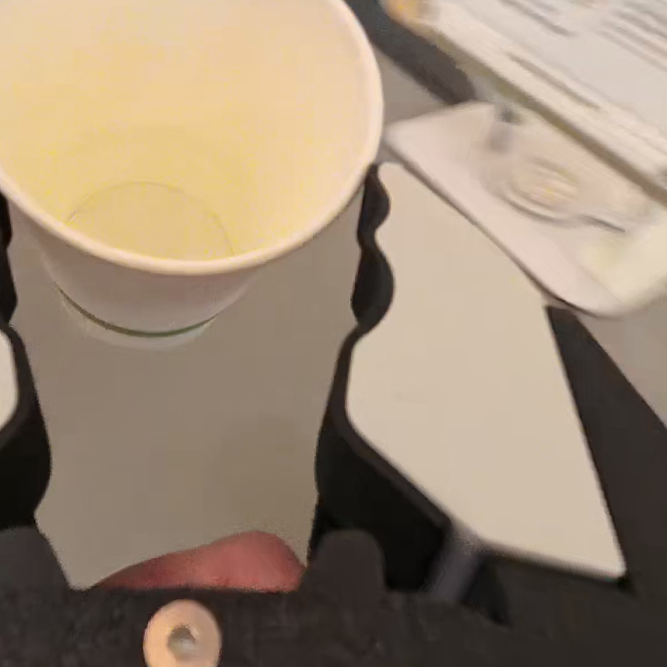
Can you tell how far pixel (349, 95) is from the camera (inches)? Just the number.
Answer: 5.4
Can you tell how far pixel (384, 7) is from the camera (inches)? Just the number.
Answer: 28.3
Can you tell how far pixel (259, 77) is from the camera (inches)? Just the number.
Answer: 6.0
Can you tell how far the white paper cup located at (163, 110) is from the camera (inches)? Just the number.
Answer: 6.3
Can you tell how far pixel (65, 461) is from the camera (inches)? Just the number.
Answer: 12.6
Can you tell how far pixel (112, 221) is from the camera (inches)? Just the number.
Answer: 6.8
